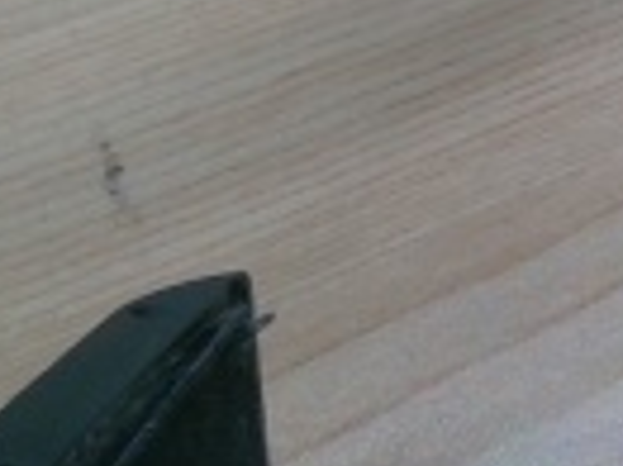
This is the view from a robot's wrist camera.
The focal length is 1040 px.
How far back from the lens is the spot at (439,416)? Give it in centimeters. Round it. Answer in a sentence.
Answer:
In this image, the depth of the spot at (439,416) is roughly 13 cm.
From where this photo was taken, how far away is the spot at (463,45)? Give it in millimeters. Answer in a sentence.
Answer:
Looking through the camera, the spot at (463,45) is about 155 mm away.
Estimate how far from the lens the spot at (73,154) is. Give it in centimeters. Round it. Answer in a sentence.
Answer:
Looking through the camera, the spot at (73,154) is about 16 cm away.
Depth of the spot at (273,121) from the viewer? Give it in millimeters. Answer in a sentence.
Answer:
Along the camera's viewing axis, the spot at (273,121) is 157 mm out.
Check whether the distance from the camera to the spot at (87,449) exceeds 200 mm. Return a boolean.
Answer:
False
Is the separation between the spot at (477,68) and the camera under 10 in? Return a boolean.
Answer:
True
